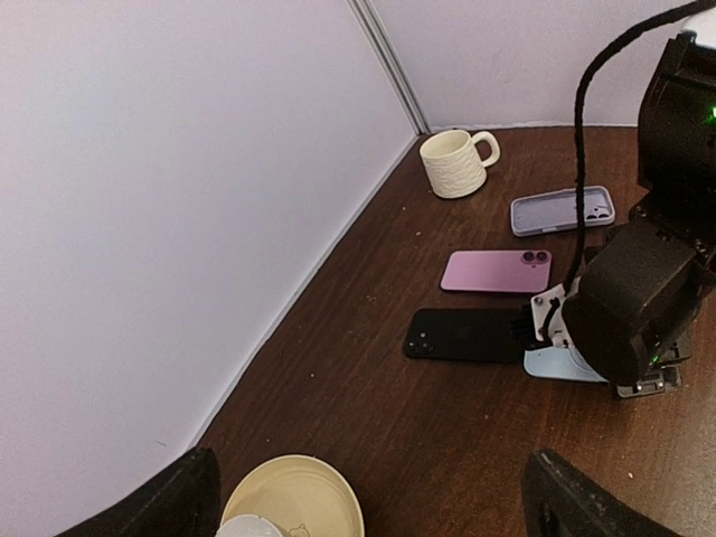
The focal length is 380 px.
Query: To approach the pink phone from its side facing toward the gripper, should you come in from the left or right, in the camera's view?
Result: left
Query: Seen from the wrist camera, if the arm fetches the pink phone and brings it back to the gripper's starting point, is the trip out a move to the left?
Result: no
